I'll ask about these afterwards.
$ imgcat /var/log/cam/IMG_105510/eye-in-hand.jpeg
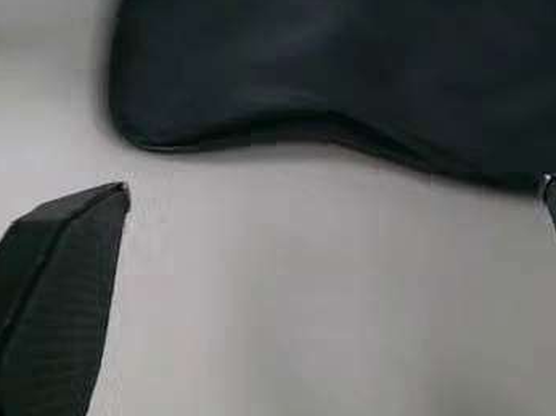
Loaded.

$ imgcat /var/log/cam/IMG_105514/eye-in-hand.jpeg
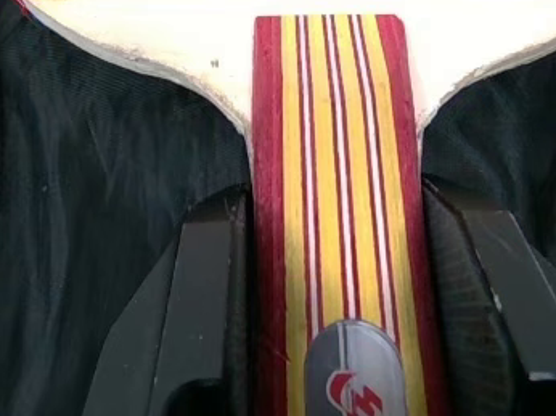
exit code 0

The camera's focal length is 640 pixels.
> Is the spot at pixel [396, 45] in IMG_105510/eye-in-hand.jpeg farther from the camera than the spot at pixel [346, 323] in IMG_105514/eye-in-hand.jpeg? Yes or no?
yes
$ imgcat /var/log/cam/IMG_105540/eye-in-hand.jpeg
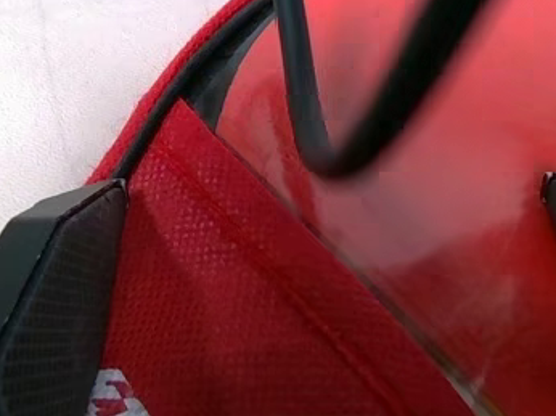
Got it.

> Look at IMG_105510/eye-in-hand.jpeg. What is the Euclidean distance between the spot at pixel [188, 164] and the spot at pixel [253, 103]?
roughly 0.033 meters
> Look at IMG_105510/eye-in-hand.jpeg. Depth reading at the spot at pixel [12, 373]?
roughly 0.063 meters
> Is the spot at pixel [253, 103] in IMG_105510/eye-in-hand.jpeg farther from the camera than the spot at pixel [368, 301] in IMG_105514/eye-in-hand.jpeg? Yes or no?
yes
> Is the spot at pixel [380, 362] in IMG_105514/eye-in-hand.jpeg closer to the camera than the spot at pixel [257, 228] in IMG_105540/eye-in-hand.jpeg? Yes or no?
yes
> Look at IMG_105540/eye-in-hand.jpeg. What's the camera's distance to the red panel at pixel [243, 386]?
roughly 0.090 meters
